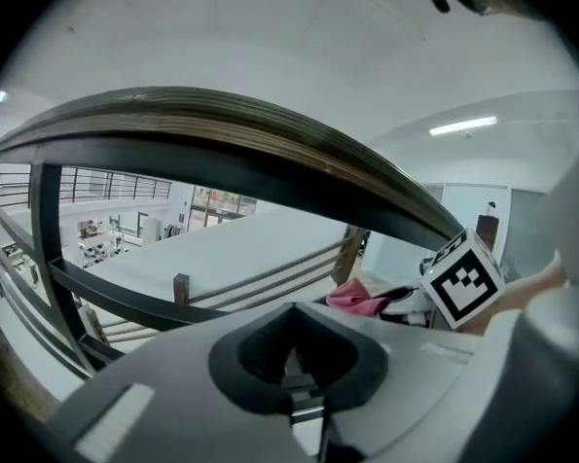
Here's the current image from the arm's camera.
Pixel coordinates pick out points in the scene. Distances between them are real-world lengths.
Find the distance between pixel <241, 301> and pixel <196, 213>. around 5.65 m
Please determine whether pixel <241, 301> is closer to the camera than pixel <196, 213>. yes
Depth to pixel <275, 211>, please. around 1.41 m
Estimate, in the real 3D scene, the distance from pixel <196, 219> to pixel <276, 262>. around 5.77 m
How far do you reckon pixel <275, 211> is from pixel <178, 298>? around 1.35 m
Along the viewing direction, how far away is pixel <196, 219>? around 5.69 m
